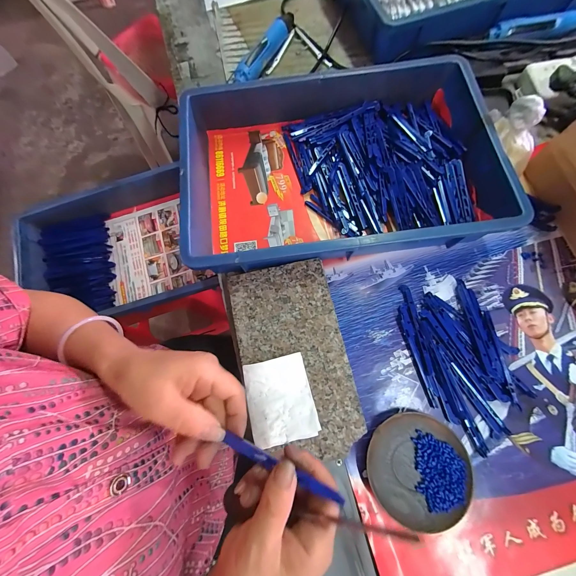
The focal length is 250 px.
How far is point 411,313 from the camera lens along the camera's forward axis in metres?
0.343

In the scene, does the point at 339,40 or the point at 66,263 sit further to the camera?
the point at 66,263

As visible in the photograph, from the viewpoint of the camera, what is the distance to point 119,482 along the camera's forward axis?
20.8 cm

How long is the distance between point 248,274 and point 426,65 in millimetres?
416

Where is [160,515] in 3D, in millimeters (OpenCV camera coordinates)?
(-112, 200, 218)

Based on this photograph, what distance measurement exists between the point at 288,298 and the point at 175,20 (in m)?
0.673

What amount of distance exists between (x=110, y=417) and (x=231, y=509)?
0.132 metres

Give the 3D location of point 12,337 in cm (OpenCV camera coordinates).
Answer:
(-26.7, 4.7, 24.0)

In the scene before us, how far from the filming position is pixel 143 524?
0.678 ft

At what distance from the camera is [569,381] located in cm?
31.8

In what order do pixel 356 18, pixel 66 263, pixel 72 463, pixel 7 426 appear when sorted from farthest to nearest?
pixel 66 263 → pixel 356 18 → pixel 72 463 → pixel 7 426

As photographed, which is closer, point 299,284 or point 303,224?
point 299,284

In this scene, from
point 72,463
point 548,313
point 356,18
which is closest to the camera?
point 72,463

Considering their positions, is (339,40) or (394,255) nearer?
(394,255)

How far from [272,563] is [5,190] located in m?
1.978

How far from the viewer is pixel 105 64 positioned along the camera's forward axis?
0.856 m

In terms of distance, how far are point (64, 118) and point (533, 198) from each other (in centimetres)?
206.5

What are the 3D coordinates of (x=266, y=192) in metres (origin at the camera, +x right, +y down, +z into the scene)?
(-0.036, -0.155, 0.404)

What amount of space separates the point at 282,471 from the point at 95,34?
93.6 cm

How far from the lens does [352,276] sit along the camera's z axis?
366 mm

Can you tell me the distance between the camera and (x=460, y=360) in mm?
319

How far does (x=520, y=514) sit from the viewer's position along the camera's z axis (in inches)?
11.10

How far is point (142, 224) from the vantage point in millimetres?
591
